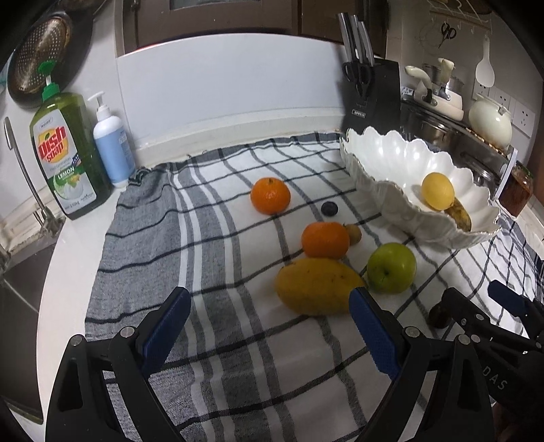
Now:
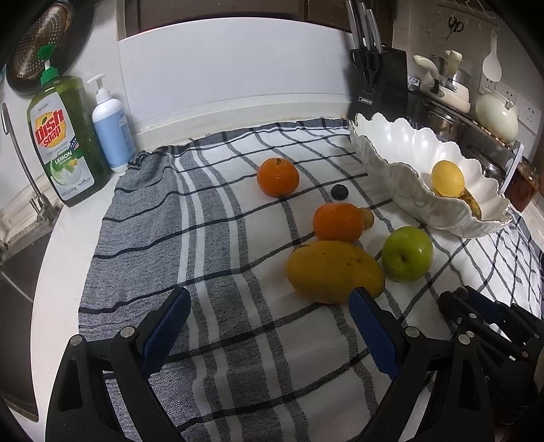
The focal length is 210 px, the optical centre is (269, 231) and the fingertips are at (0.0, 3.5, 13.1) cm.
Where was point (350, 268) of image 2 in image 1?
[334, 283]
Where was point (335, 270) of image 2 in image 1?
[320, 285]
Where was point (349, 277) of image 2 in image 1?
[333, 292]
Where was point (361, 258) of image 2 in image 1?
[344, 274]
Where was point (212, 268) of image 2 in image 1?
[209, 282]
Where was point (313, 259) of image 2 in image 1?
[300, 276]
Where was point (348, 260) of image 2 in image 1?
[332, 277]
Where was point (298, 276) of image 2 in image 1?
[287, 291]
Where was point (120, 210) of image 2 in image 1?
[122, 226]
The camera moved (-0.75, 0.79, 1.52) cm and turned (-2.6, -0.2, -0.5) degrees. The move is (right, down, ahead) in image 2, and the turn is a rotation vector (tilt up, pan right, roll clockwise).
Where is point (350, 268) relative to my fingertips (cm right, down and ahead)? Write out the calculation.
In image 1: (334, 283)
Lens distortion: too large to triangulate
Depth by eye ~ 13.6 cm
Right of the camera ~ 5.6 cm
Down from the camera ~ 2.6 cm
Offset = (right, down, depth) - fingertips = (5.6, 2.6, 13.6) - (0.0, 3.5, 13.1) = (5.6, -0.9, 0.5) cm
Between the fingers? no
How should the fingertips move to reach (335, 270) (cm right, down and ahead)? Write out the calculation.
In image 1: (320, 285)
Lens distortion: too large to triangulate
Depth by eye ~ 13.5 cm
Right of the camera ~ 4.4 cm
Down from the camera ~ 2.6 cm
Offset = (right, down, depth) - fingertips = (4.4, 2.6, 13.5) - (0.0, 3.5, 13.1) = (4.4, -0.9, 0.4) cm
Between the fingers? maybe
